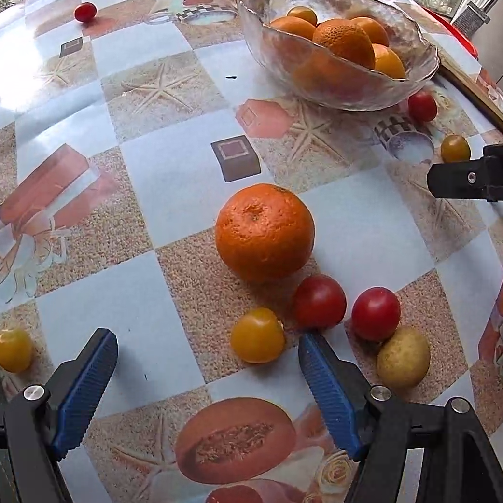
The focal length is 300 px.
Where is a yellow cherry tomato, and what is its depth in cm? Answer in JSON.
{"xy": [257, 341], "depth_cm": 10.5}
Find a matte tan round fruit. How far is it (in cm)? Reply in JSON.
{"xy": [404, 356], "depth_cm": 9.5}
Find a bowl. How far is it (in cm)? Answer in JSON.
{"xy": [307, 68], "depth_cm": 11.6}
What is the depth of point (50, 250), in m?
0.13
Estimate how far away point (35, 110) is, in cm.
16.0
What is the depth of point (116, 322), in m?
0.12
